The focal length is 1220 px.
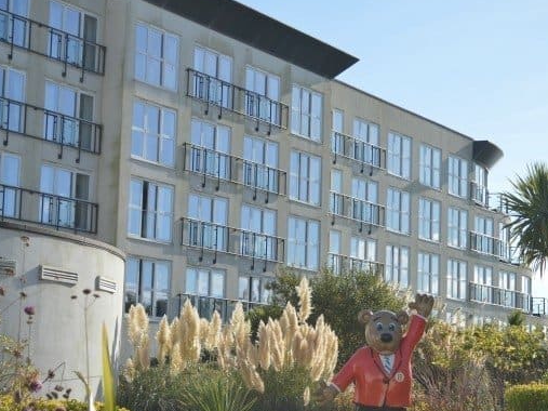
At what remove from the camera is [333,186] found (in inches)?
1867

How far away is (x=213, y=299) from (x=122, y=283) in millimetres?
20608

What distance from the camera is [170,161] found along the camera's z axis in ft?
125

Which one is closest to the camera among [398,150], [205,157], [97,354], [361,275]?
[97,354]

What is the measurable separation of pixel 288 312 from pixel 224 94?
72.6 ft

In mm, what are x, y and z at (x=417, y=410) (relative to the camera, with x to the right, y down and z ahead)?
(2180, 3108, 18437)

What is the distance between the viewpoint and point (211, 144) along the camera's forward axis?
40.2 meters

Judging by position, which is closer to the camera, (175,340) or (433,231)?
(175,340)

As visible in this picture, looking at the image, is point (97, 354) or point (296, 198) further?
point (296, 198)

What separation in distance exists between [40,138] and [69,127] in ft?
4.17

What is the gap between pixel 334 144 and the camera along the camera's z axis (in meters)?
47.6

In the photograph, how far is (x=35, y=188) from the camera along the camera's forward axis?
34700 millimetres

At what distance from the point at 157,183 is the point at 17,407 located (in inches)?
1112

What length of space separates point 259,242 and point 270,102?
16.4 ft

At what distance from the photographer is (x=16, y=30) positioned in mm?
34526

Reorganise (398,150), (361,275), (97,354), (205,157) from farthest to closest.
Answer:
(398,150), (205,157), (361,275), (97,354)

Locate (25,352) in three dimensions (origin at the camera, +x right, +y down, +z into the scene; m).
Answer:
(-3.25, 1.92, 16.11)

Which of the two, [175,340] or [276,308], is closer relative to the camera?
[175,340]

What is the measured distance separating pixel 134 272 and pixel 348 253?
13.1 m

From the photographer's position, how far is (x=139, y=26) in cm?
3713

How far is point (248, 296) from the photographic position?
41.5m

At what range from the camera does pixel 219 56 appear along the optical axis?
40.7 meters

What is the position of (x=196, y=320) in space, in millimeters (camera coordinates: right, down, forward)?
(-1286, 1904, 20244)
